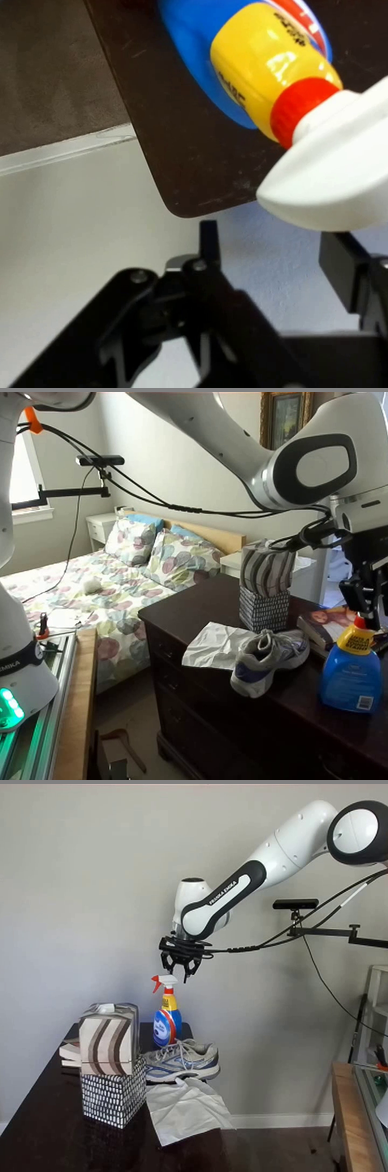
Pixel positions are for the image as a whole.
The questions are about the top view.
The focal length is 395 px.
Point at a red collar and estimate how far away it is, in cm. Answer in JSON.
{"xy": [304, 108], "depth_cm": 15.6}
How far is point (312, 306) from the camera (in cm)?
61.1
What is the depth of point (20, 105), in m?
1.143
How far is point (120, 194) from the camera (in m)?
0.957
